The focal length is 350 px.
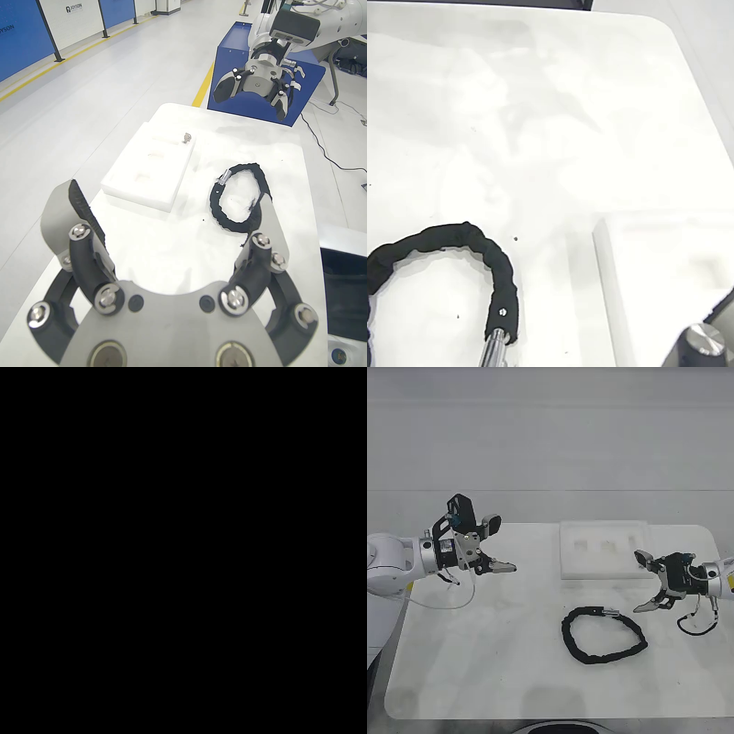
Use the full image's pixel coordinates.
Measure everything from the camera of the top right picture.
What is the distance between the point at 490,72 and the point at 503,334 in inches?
15.33

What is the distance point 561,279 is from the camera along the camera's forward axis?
14.51 inches

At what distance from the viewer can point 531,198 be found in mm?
424

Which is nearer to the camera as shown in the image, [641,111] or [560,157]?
[560,157]

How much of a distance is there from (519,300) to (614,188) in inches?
7.46

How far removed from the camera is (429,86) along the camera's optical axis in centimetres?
51.1

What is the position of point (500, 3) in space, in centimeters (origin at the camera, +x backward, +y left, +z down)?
(-97.7, 13.9, -47.3)

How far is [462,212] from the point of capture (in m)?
0.398

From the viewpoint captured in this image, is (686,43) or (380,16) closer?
(380,16)

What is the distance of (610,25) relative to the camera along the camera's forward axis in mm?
659

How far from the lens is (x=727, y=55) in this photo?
1819 millimetres

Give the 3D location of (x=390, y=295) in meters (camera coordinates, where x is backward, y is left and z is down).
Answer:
(-0.330, 0.163, 0.111)

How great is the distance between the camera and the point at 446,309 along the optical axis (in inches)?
13.02

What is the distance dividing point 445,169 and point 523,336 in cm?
22.1

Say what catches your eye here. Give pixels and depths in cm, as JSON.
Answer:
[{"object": "lock", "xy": [500, 264], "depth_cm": 34.7}]

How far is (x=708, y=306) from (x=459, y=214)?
0.923 ft

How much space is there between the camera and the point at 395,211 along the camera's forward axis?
386 mm

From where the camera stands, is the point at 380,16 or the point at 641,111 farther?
the point at 380,16
